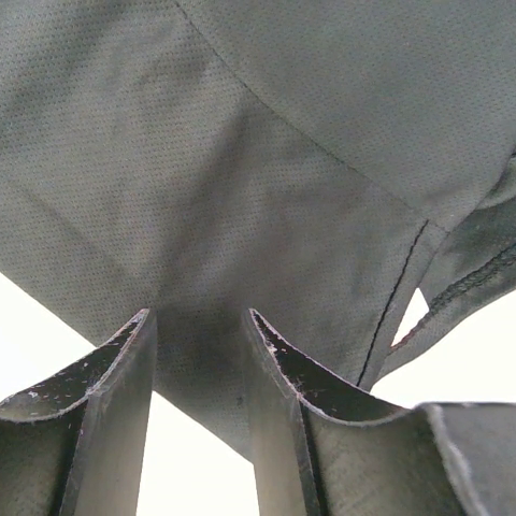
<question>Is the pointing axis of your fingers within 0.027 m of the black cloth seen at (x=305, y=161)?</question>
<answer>No</answer>
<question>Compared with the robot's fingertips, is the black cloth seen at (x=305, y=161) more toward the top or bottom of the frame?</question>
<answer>Top</answer>
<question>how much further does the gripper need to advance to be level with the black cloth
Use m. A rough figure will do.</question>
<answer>0.04 m</answer>
